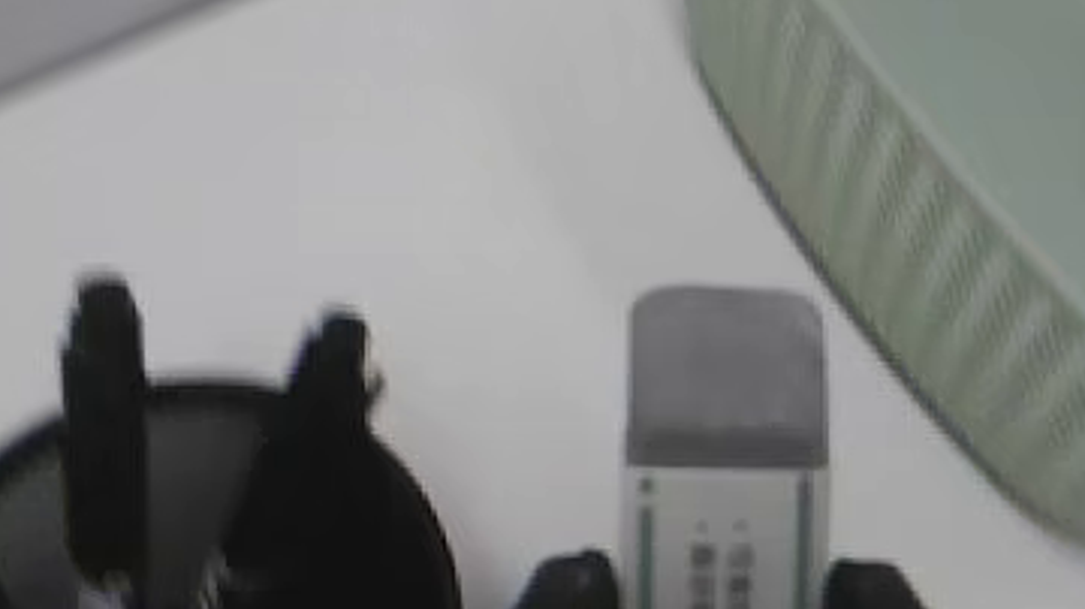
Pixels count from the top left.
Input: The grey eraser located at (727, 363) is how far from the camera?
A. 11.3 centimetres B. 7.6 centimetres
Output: A. 11.3 centimetres
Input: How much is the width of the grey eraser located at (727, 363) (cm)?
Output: 1.5 centimetres
